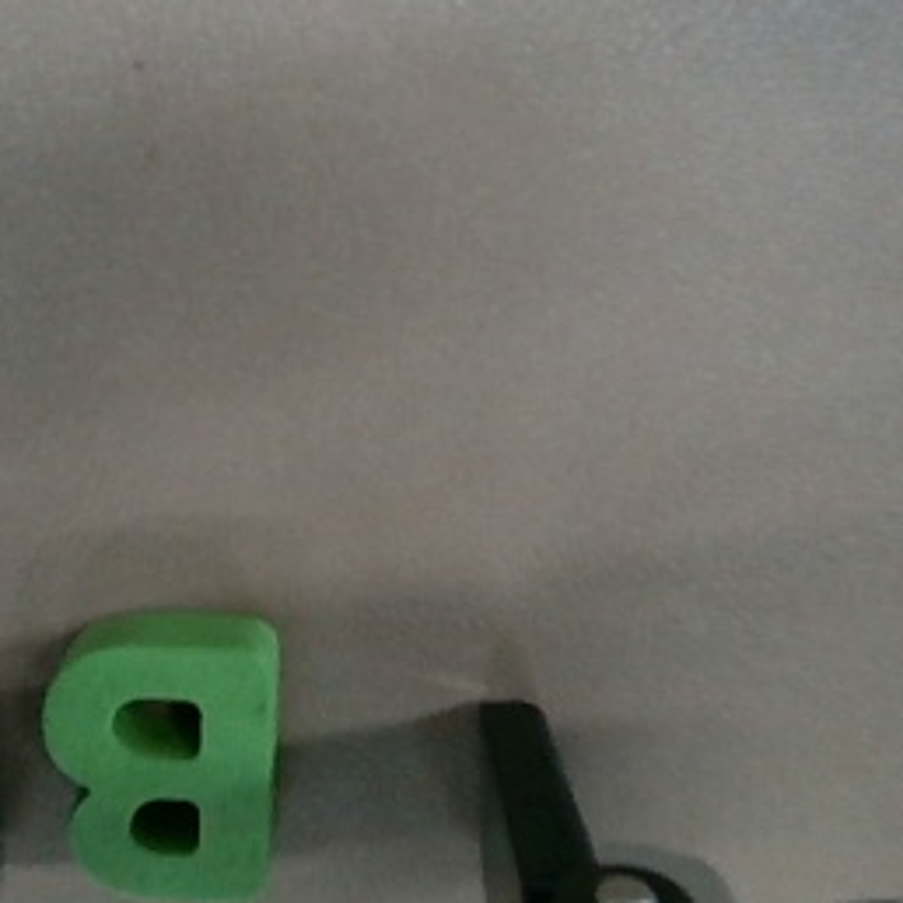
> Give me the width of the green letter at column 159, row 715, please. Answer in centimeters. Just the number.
2.4
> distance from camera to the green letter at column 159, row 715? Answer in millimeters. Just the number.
149
